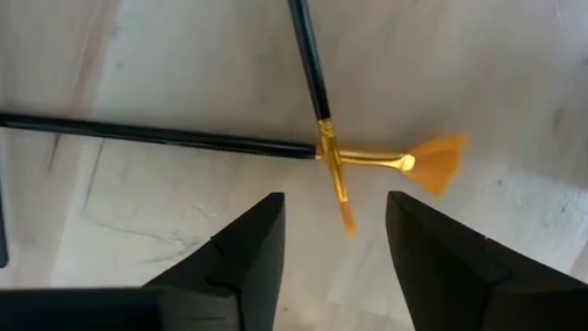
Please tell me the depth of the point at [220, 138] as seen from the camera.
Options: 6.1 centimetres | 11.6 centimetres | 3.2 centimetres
11.6 centimetres
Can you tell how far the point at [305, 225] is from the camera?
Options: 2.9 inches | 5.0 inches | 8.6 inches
5.0 inches
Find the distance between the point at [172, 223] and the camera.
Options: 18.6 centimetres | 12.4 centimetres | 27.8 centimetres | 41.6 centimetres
12.4 centimetres
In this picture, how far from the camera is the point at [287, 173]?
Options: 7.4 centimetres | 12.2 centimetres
12.2 centimetres
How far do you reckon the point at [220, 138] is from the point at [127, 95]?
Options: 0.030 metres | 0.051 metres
0.030 metres
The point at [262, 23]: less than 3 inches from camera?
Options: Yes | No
No
